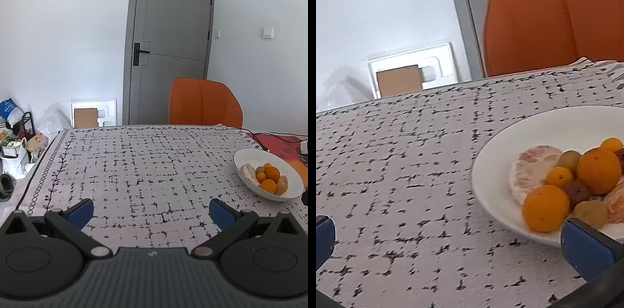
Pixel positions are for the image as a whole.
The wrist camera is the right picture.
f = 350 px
Depth reading at the patterned tablecloth @ column 388, row 163?

That's 43.7 centimetres.

Which object, the point at column 456, row 141 or the point at column 357, row 78, has more distance to the camera?

Farther: the point at column 357, row 78

Is the point at column 521, row 99 nearer to the camera than the point at column 325, row 290, or the other way round?

That's the point at column 325, row 290.

